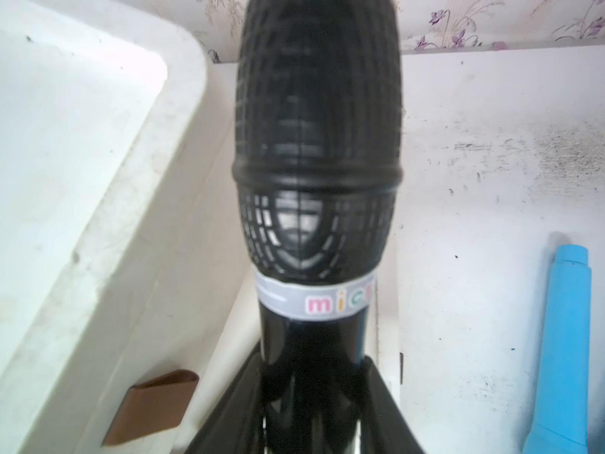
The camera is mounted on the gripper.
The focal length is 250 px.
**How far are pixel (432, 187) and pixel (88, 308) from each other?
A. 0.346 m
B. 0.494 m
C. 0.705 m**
A.

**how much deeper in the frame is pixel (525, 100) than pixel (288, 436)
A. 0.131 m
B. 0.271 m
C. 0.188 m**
B.

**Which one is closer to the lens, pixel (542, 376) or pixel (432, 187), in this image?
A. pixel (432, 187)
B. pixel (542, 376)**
B.

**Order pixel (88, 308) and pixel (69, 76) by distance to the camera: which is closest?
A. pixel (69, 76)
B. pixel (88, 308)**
B.

